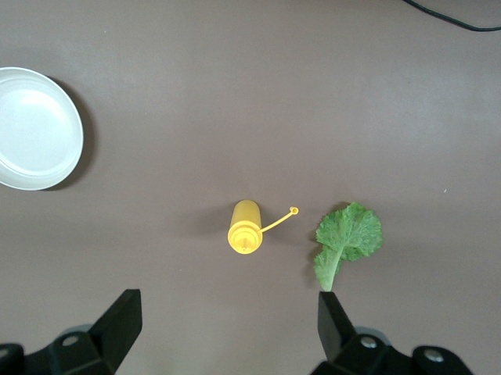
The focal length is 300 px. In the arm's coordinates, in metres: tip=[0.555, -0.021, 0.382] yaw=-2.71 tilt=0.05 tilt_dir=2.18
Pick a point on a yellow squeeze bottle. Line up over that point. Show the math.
Yellow squeeze bottle: pixel (246, 230)
Spot straight below the gripper: (242, 186)
Gap right in the image: about 0.007 m
Gap up in the image: about -0.036 m
Image right, in the arm's axes = (cos(yaw), sin(yaw)) = (cos(-2.71), sin(-2.71)) = (-0.908, -0.418)
Image up, in the arm's axes = (-sin(yaw), cos(yaw)) = (0.418, -0.908)
Move = gap right * image right + gap up * image up = 0.007 * (-0.908, -0.418) + (-0.036) * (0.418, -0.908) = (-0.021, 0.030) m
Target = tip + move = (0.555, -0.021) + (-0.021, 0.030) = (0.534, 0.009) m
Distance to move = sqrt((-0.021)^2 + 0.030^2) = 0.037 m
Lined up to begin with (within 0.02 m)? 0.037 >= 0.02, so no
